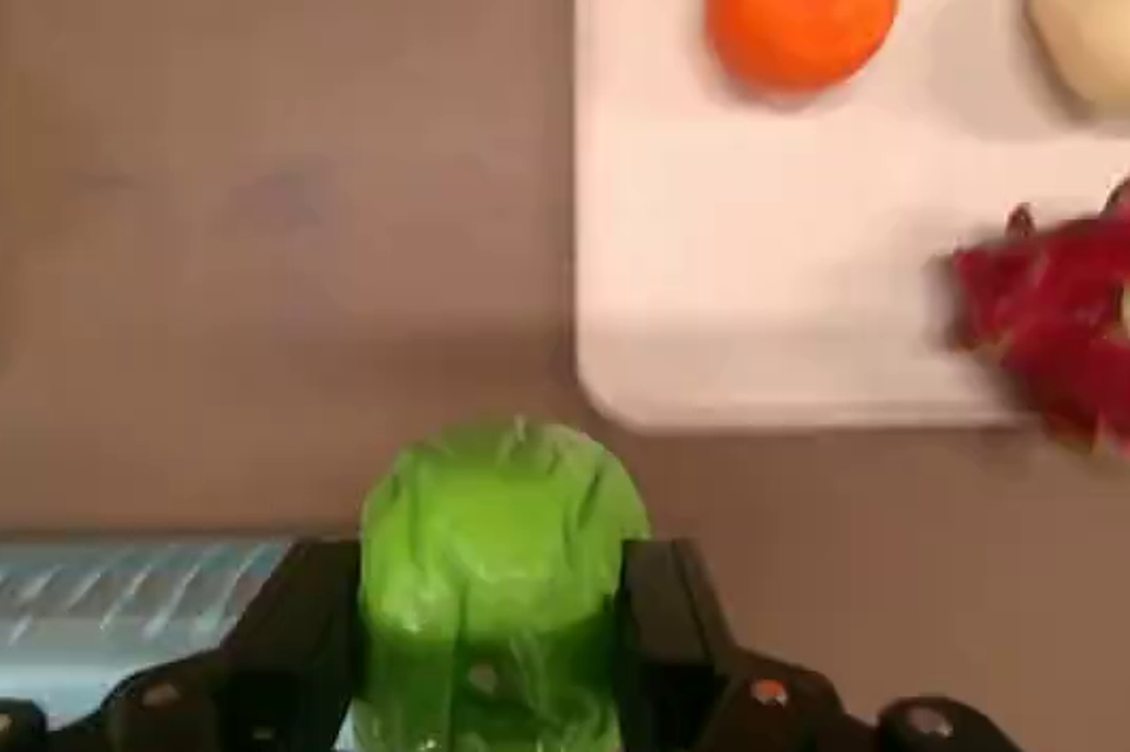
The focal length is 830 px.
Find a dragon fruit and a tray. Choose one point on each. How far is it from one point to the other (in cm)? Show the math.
Dragon fruit: at (1105, 327), depth ≈ 30.6 cm
Tray: at (800, 295), depth ≈ 38.2 cm
Difference across the image ≈ 9.3 cm
Depth difference = 38.2 − 30.6 = 7.6 cm
Straight-line distance = √(difference across the image² + depth difference²) = √(9.3² + 7.6²) = 12.0 cm
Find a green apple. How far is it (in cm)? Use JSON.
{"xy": [497, 586], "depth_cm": 12.1}
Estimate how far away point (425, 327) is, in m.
0.378
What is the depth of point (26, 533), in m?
0.378
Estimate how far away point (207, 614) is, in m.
0.249
